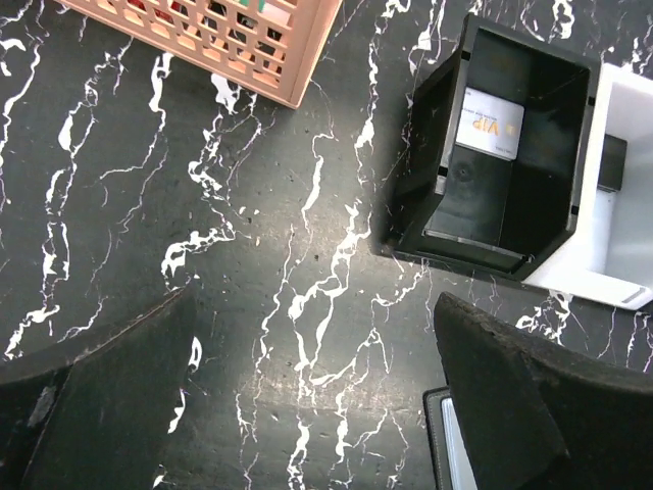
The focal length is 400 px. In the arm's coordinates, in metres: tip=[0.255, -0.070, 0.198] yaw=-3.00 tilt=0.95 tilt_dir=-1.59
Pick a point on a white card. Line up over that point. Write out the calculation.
White card: pixel (491, 119)
Where the gripper would land: (269, 284)
Error right in the image: about 0.201 m
Error up in the image: about 0.152 m
Image right, in the arm's axes = (cos(yaw), sin(yaw)) = (cos(-3.00), sin(-3.00)) = (-0.990, -0.141)
Image up, in the arm's axes = (-sin(yaw), cos(yaw)) = (0.141, -0.990)
Move = error right * image right + error up * image up = 0.201 * (-0.990, -0.141) + 0.152 * (0.141, -0.990) = (-0.178, -0.179) m
Goal = tip + move = (0.255, -0.070) + (-0.178, -0.179) = (0.077, -0.249) m
Length of the move = sqrt((-0.178)^2 + (-0.179)^2) = 0.252 m
Lined up before the move (within 0.02 m)? 0.252 >= 0.02, so no
